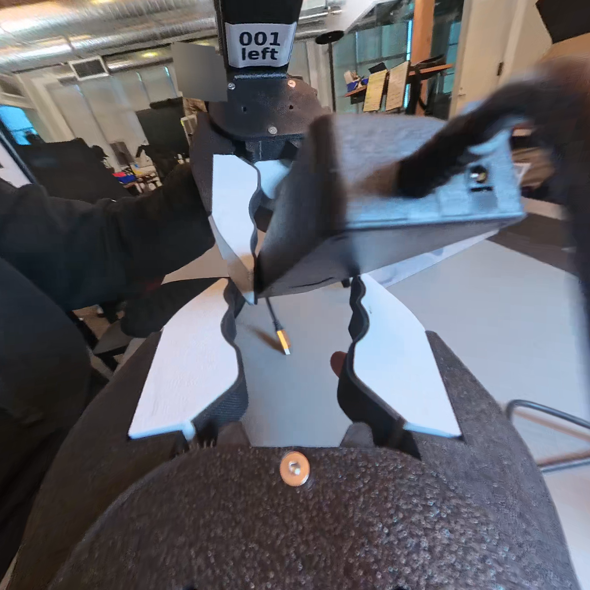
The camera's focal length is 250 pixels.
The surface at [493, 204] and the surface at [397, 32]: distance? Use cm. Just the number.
723.3

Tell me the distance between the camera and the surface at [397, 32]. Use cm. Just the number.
480.8

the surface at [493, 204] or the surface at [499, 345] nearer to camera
surface at [493, 204]

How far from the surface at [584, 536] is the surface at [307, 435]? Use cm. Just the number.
15.6

